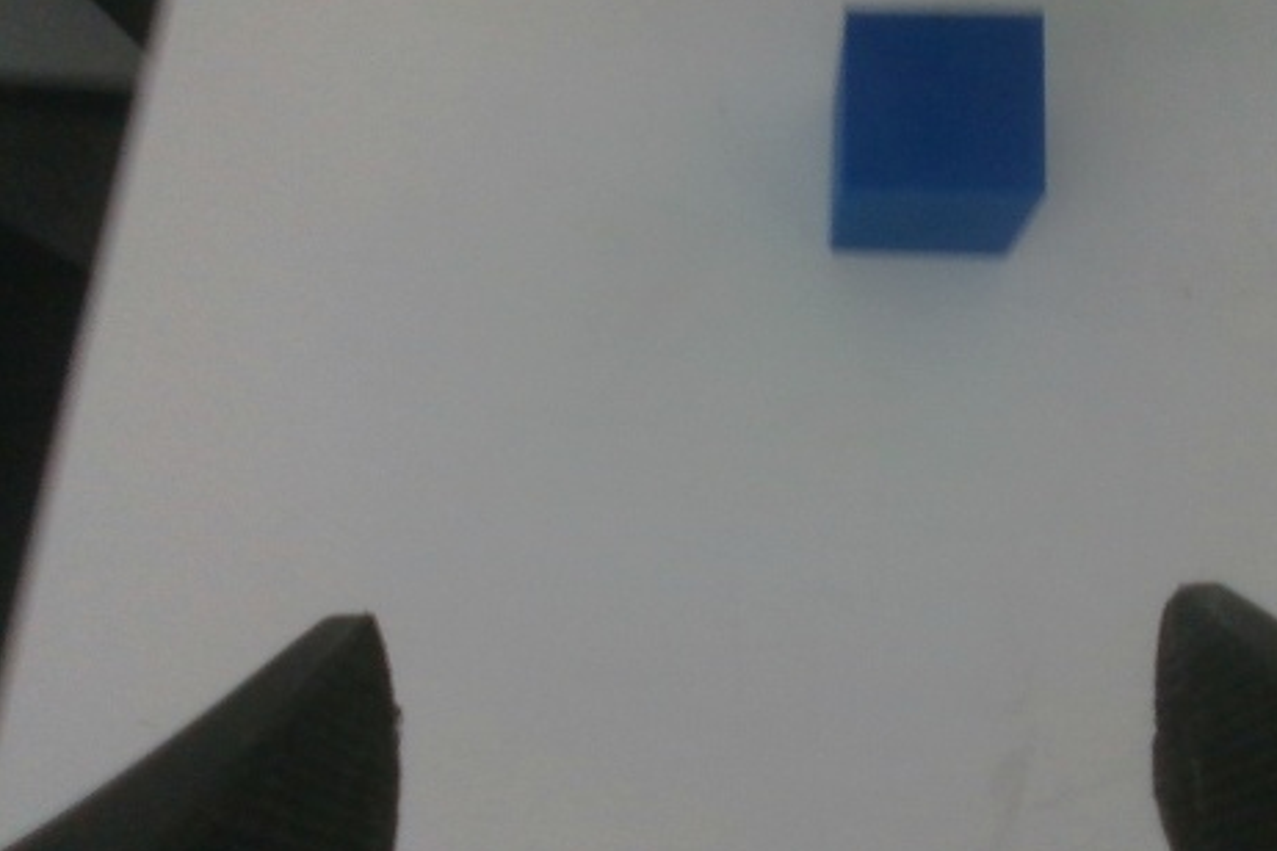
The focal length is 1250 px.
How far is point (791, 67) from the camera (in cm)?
36.4
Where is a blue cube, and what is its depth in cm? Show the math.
Pixel: (938, 128)
Endpoints: (937, 251), (941, 11)
Size in the image = sqrt((941 - 937)^2 + (251 - 11)^2) = 240 px
Physical size ≈ 6.3 cm
Depth = focal length * physical size / size in the image = 1250 * 6.3 / 240 = 32.8 cm
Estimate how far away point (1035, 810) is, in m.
0.315
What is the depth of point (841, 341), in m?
0.345
